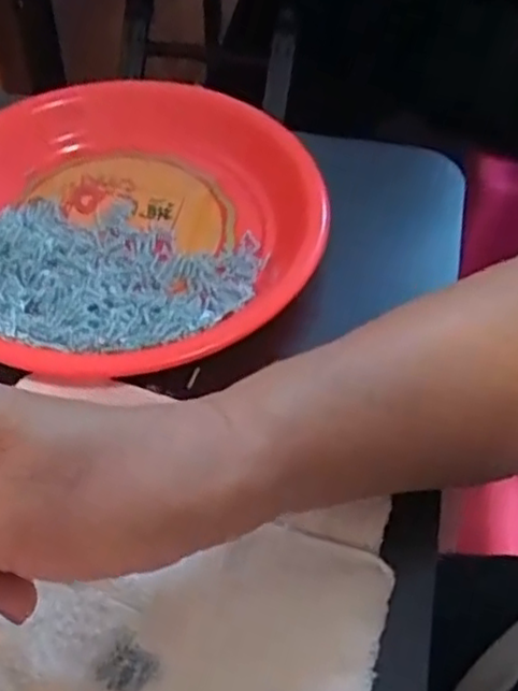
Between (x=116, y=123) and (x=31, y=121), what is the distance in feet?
0.175

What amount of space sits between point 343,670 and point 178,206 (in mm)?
265

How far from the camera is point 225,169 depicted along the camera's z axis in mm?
455

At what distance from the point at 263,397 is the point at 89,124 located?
29.4cm

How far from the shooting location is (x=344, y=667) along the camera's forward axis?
0.275 meters

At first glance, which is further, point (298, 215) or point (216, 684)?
point (298, 215)

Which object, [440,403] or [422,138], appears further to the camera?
[422,138]

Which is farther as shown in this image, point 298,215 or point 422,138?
point 422,138

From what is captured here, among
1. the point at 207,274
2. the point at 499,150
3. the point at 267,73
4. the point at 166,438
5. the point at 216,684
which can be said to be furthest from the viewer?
the point at 499,150

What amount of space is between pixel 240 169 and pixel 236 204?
2.9 centimetres

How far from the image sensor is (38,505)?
19.5 centimetres

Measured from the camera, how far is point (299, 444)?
0.236 metres

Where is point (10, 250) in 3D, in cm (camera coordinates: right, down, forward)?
(-13.6, -5.2, 39.6)

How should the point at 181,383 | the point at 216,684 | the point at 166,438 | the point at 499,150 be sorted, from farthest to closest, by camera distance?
the point at 499,150 > the point at 181,383 > the point at 216,684 > the point at 166,438

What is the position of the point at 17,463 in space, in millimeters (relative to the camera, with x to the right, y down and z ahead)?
(-64, 31, 194)

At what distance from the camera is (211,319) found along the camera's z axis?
0.370 metres

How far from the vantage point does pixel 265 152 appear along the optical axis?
1.459 feet

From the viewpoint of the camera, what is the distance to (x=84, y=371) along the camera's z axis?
34.4 cm

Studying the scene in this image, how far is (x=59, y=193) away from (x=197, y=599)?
26.0cm

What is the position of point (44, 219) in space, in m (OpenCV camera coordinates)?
(-0.122, -0.072, 0.416)

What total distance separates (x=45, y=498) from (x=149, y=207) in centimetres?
26.8

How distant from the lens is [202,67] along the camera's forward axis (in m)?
0.851

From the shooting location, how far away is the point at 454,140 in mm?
895
